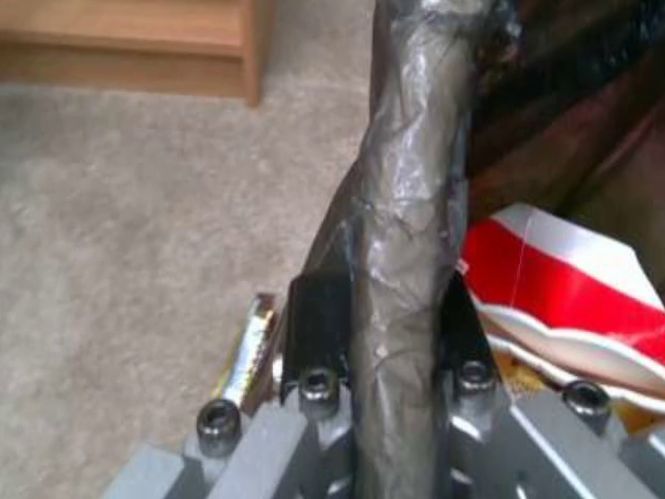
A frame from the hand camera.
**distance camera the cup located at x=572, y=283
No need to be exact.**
25cm

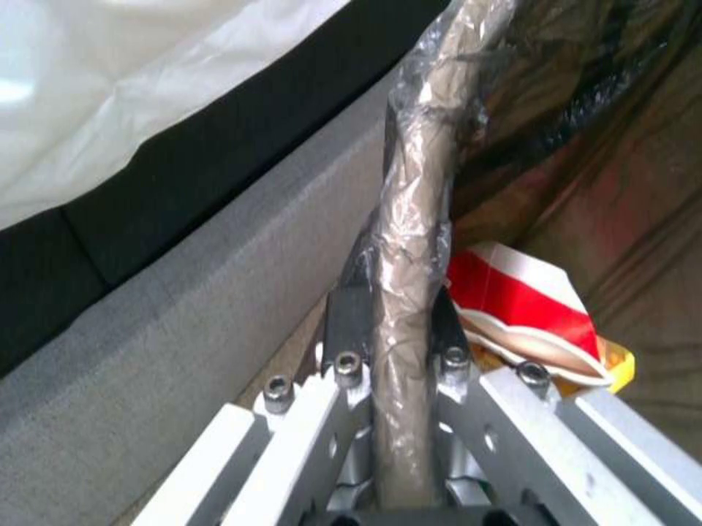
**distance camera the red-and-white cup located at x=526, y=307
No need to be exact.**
23cm

